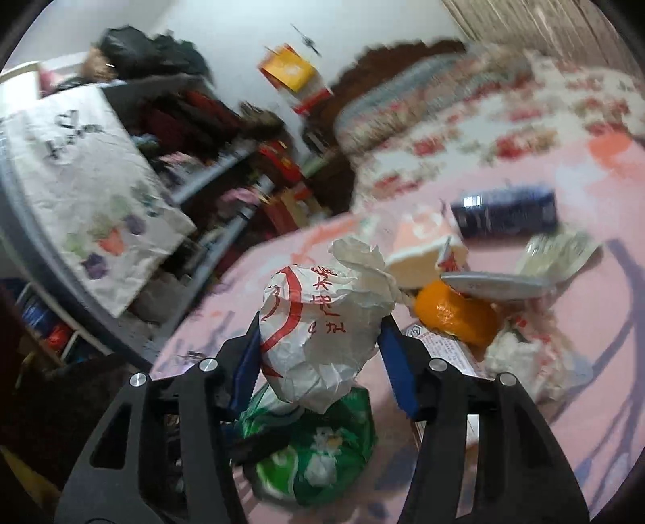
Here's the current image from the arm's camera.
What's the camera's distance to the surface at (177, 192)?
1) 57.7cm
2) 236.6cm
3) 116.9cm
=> 3)
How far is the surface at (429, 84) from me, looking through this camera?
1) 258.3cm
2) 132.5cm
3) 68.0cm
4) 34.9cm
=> 2)
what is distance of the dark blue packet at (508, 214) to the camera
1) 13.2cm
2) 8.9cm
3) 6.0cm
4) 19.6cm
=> 4)
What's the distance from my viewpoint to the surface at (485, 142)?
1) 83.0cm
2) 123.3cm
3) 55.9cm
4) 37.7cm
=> 3)
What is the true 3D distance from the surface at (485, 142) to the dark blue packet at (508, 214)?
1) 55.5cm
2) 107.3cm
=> 1)
